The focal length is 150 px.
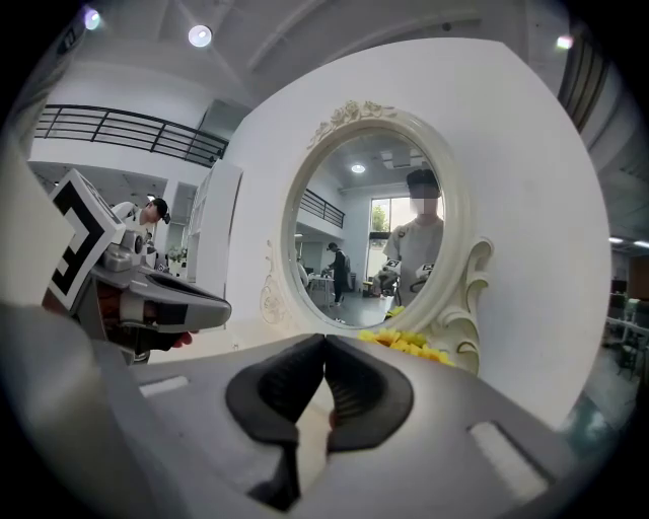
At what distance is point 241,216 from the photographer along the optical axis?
102.4 centimetres

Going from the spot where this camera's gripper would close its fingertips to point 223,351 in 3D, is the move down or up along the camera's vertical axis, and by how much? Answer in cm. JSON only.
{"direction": "down", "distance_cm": 26.5}

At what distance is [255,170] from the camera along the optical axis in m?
0.97

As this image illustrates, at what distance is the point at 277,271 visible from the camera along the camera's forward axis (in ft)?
1.61

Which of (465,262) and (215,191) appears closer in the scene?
(465,262)

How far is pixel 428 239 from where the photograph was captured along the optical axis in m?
0.27

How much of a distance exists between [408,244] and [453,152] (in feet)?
0.70

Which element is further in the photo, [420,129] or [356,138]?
[356,138]

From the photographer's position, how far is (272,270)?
0.52 meters

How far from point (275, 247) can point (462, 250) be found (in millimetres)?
503

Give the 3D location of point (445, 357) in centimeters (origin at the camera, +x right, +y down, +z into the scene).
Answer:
(16.2, 13.2, 15.6)

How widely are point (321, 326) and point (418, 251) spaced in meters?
0.29

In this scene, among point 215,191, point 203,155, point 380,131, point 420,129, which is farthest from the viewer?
point 203,155

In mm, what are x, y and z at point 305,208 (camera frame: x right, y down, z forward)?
(-73, -183, 518)

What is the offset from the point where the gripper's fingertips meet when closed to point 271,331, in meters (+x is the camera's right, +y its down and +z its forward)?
(-0.184, 0.194, 0.377)

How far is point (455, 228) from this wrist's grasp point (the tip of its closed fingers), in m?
0.27

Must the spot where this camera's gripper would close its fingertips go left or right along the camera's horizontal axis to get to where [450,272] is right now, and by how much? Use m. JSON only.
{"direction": "right", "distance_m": 0.212}

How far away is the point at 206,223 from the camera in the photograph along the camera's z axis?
1041 mm

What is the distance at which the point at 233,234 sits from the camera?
3.670ft

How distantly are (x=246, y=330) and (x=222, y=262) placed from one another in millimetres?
962

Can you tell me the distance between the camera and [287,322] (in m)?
0.47

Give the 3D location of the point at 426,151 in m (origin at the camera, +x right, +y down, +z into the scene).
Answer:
(0.208, -0.227, 0.245)

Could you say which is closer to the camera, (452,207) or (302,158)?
(452,207)

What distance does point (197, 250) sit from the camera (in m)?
1.03

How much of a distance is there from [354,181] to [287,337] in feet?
1.72

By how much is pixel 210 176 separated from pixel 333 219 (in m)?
1.37

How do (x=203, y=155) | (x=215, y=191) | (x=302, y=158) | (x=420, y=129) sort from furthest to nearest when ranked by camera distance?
(x=203, y=155) → (x=215, y=191) → (x=302, y=158) → (x=420, y=129)
